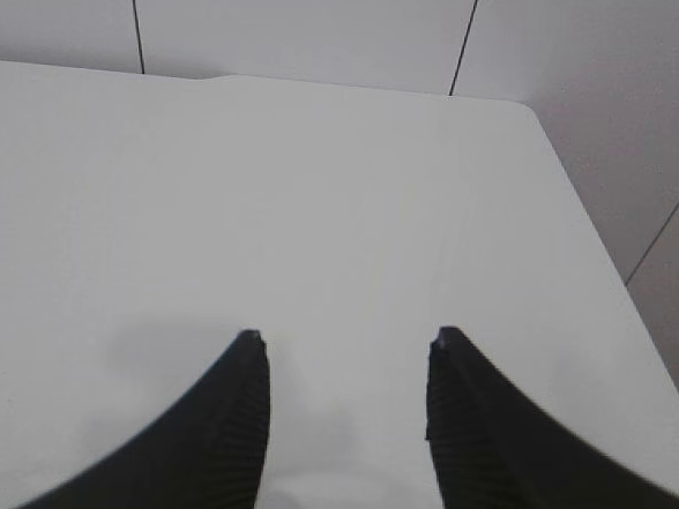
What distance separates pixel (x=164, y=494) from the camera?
approx. 6.6 centimeters

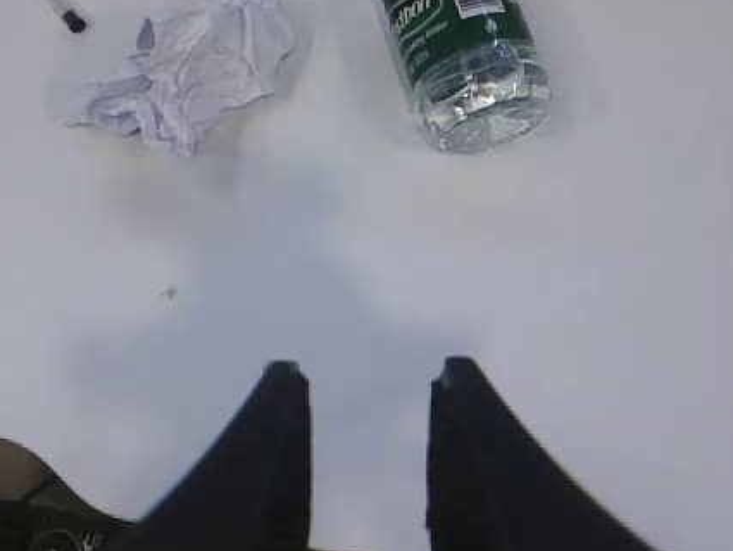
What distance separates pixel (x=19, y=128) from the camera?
approx. 41.3 centimeters

